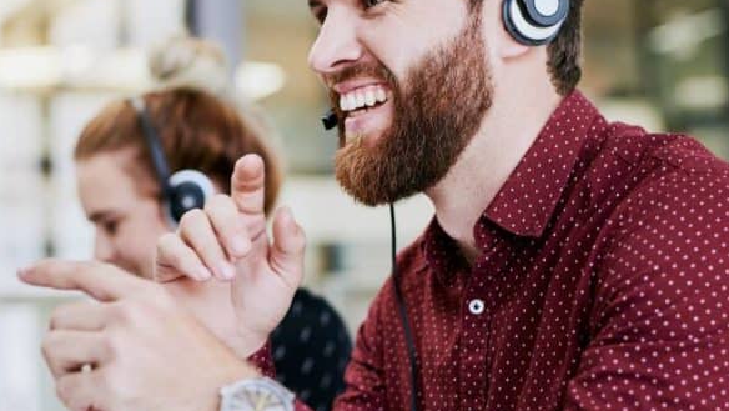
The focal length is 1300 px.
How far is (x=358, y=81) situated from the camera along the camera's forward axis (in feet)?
4.11

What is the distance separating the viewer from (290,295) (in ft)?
3.65

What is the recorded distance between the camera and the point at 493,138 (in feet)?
4.09

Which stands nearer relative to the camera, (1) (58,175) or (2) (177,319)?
(2) (177,319)

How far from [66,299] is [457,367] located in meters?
2.44

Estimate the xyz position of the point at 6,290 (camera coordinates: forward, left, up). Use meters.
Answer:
(3.81, 1.06, -0.25)

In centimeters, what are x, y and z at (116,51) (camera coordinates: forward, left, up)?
(389, 75, 47)

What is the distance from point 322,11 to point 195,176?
1.52 feet

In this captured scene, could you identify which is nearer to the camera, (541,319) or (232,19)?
(541,319)

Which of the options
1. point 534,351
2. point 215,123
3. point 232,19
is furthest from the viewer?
point 232,19

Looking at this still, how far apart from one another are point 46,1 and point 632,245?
11.2 feet

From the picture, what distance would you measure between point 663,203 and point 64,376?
485mm

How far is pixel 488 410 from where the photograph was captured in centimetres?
119

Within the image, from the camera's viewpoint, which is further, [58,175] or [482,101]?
[58,175]

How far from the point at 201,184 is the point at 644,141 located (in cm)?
73

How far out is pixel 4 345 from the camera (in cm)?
382

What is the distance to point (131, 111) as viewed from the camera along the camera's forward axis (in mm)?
1880

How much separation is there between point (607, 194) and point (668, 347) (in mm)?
226

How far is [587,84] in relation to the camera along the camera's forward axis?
2158mm

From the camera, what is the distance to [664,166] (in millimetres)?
1085

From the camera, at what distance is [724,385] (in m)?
0.94

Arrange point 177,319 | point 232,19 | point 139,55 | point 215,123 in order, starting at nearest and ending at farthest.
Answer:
point 177,319
point 215,123
point 232,19
point 139,55

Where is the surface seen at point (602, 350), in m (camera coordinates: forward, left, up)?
(0.97, -0.17, -0.11)
